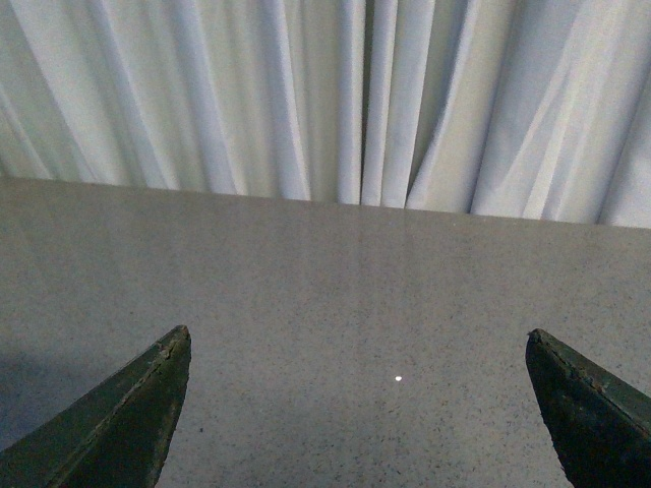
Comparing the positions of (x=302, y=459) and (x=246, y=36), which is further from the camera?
(x=246, y=36)

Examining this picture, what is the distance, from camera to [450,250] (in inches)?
22.13

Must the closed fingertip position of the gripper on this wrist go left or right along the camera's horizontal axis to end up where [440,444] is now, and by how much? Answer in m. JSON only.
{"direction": "right", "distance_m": 0.084}

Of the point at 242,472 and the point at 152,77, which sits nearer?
the point at 242,472

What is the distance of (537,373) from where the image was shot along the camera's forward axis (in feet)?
0.310

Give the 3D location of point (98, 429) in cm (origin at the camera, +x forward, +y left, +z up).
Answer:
(6.5, 3.7, -2.9)

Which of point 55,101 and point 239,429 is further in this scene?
point 55,101

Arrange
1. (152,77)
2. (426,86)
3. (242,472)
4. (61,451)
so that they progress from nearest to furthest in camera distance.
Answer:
(61,451) → (242,472) → (426,86) → (152,77)

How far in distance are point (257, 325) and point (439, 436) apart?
0.706ft

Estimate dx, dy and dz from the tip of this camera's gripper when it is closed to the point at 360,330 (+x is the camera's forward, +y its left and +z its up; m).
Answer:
(0.333, -0.029, -0.065)

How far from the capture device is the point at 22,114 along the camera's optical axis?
2.447 feet

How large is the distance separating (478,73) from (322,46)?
216mm

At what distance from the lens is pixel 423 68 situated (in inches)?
20.47

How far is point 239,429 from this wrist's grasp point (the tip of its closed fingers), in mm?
282

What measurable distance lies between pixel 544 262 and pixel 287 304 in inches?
13.47

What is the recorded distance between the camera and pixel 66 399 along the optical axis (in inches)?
14.51

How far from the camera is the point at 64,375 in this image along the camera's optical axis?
0.391 meters

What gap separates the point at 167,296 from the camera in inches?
19.35

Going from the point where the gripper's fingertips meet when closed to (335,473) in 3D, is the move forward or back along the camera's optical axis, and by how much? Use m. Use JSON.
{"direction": "forward", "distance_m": 0.204}

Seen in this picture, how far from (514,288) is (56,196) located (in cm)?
78.5

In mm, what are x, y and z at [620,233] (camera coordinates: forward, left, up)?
(590, -434, 23)

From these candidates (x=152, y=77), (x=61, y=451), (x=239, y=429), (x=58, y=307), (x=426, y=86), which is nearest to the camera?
(x=61, y=451)

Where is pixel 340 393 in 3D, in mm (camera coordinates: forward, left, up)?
(366, -13, -131)

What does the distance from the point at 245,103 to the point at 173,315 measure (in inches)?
14.55

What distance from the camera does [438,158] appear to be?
1.966 ft

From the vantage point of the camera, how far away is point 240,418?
1.136 ft

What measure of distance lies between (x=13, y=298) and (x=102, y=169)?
0.351 m
